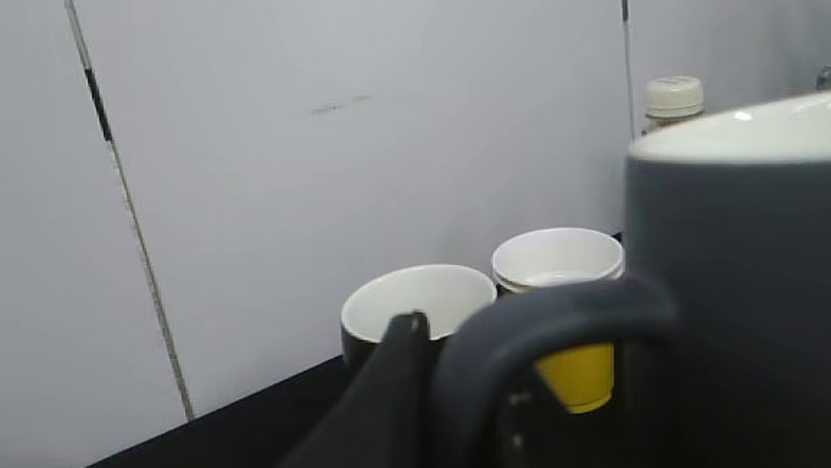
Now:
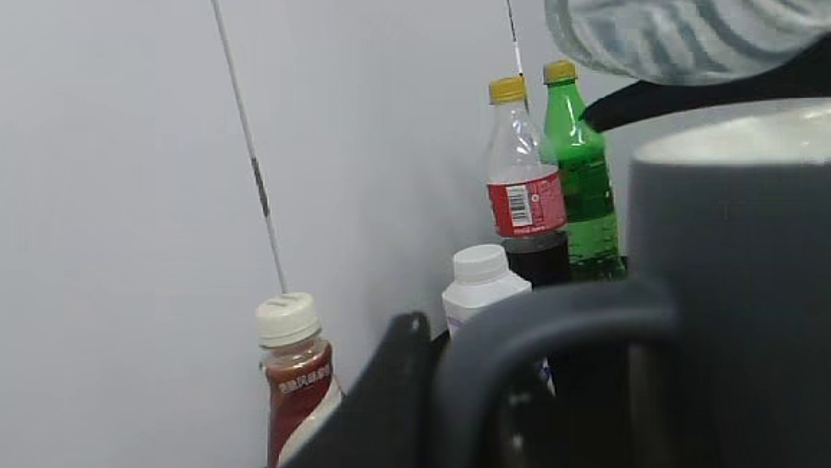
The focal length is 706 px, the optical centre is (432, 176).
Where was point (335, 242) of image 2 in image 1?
[680, 58]
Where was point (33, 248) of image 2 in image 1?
[450, 19]
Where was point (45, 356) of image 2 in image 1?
[450, 109]
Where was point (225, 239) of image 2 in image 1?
[588, 38]
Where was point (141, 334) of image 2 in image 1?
[516, 108]
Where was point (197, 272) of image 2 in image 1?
[563, 64]
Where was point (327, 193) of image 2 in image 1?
[680, 8]
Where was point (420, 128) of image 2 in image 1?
out of view
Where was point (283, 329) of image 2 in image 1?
[672, 103]
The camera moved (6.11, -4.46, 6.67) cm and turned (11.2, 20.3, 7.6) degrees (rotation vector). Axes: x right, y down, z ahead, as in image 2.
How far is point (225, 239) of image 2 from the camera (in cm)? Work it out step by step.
In image 1: (588, 38)
Lens distortion: small
Without the rotation = (588, 38) rotated by (-11.2, -20.3, -7.6) degrees = (324, 177)
Shift in x = 324 - 225 = 99 px
Pixels from centre = 324 - 432 = -108 px
Depth = (focal length * move right - pixels from centre * move ahead) / shift = (706 * 6.11 - (-108) * 6.67) / 99 = (4313.66 - (-720.36)) / 99 = 5034.02 / 99 = 50.8 cm
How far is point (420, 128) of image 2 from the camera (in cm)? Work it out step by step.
In image 1: out of view, so can't triangulate
Depth ≈ 69.8 cm
